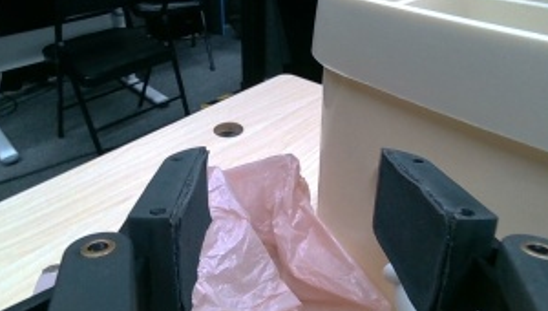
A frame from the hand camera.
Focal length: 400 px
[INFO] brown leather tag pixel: no brown leather tag visible
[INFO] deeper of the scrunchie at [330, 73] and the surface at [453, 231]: no scrunchie visible
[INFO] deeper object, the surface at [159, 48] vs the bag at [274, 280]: the surface at [159, 48]
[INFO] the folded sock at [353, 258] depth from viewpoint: folded sock not found
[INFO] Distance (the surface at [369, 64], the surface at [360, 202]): 3.1 inches
